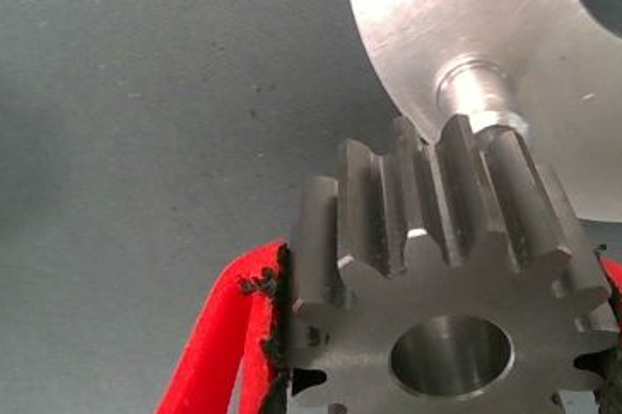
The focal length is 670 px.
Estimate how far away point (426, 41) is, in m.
0.141
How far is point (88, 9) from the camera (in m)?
0.143
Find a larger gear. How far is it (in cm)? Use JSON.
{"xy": [450, 284], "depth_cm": 7.7}
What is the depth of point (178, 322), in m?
0.180
